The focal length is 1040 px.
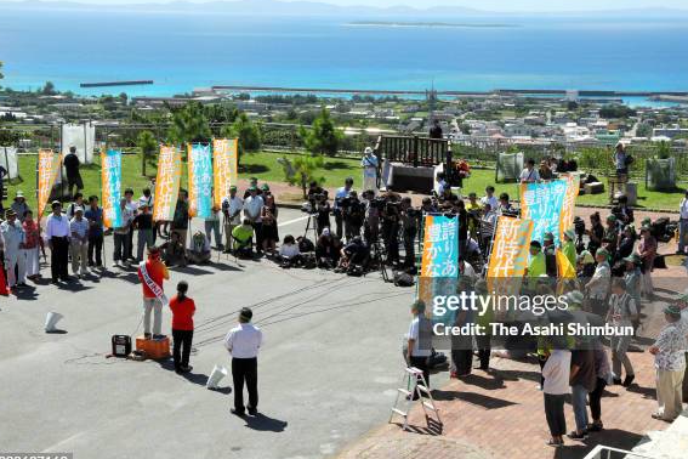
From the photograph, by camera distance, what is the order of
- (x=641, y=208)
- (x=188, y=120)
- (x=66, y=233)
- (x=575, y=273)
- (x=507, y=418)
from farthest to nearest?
1. (x=188, y=120)
2. (x=641, y=208)
3. (x=66, y=233)
4. (x=575, y=273)
5. (x=507, y=418)

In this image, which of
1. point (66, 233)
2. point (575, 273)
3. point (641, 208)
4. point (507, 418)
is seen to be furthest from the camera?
point (641, 208)

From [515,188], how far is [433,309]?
15.7 m

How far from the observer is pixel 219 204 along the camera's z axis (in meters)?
23.8

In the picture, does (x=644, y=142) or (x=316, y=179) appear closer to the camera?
(x=316, y=179)

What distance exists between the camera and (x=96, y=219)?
22.0 m

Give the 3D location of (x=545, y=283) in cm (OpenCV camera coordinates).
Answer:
(307, 82, 1585)

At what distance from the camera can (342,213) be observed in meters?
23.0

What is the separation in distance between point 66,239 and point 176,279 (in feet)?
7.68

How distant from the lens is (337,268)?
867 inches

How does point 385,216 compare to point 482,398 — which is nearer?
point 482,398

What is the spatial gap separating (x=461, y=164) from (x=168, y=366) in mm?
14372

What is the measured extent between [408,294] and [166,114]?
39590 mm

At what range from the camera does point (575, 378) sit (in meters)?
12.6

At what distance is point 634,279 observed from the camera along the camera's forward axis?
1629 centimetres

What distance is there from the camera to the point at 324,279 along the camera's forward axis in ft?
70.2

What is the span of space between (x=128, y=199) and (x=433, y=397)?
1039 centimetres

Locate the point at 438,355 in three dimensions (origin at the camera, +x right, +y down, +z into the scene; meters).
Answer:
(1.46, 1.93, 16.02)

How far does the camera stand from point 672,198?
96.3ft

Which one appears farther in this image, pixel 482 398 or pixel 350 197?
pixel 350 197

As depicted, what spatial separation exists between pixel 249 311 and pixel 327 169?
22.1 meters

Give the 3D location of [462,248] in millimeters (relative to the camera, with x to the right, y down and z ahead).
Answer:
(2325, 368, 20342)

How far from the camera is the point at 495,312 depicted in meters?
15.8
